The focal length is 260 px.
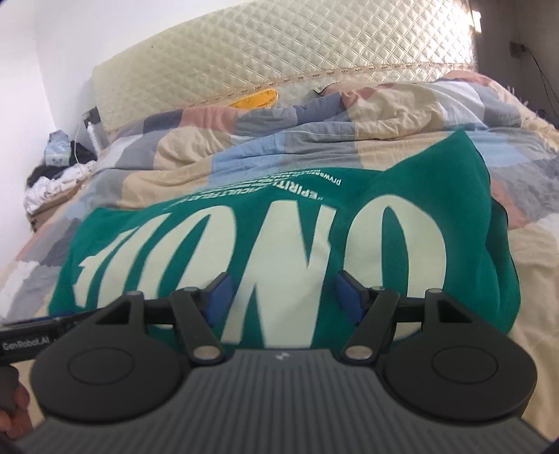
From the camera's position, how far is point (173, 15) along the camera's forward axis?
81.9cm

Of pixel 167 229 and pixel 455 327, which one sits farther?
pixel 167 229

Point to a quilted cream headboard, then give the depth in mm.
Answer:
(280, 52), 852 mm

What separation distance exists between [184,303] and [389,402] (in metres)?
0.070

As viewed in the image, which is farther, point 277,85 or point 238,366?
point 277,85

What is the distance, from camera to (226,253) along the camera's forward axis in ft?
0.520

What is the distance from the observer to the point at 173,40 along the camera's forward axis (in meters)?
0.815

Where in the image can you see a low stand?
[59,200]

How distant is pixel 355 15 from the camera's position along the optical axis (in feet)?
2.501

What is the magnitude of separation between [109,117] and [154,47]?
0.396 meters

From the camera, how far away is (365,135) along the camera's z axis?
1.869ft

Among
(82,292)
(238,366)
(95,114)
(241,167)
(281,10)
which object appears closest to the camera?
(238,366)

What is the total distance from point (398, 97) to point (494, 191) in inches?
14.53

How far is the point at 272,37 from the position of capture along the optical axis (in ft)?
2.692

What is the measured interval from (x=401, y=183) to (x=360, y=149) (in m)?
0.376

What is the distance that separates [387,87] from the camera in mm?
616

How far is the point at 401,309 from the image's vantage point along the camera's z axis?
0.083 meters

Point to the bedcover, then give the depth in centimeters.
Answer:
(437, 115), 52.7 centimeters

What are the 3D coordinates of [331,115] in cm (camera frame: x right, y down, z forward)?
(12.2, -26.7, 63.7)

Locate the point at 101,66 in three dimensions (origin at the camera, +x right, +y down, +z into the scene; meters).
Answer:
(-0.872, -0.717, 0.850)
